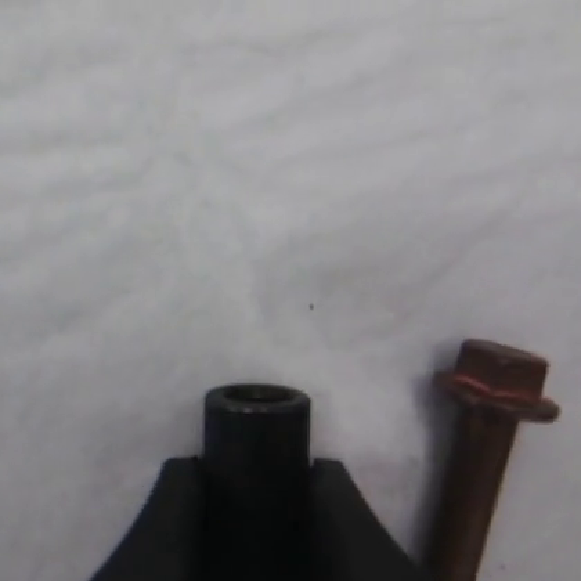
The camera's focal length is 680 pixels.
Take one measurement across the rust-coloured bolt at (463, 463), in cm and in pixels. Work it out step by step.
Actual span: about 4.2 cm
Endpoints: (422, 551), (519, 349)
Apparent span = sqrt((519 - 422)^2 + (551 - 349)^2) = 224 px
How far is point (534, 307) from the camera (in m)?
0.12
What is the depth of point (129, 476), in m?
0.12
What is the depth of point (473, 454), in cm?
11.3
